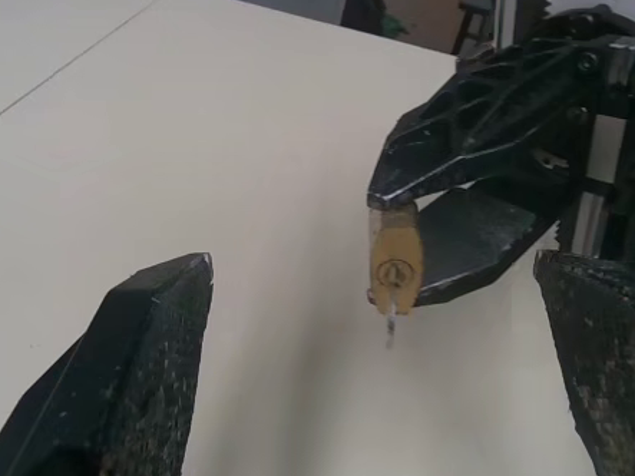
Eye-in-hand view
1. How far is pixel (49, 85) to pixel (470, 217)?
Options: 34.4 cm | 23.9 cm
34.4 cm
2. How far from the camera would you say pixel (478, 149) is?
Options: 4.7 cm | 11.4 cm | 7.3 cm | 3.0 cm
11.4 cm
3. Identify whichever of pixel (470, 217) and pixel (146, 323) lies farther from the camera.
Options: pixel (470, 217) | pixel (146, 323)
pixel (470, 217)
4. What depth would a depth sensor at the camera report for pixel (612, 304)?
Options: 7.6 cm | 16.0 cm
7.6 cm
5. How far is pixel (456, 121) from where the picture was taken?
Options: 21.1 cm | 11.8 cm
11.8 cm
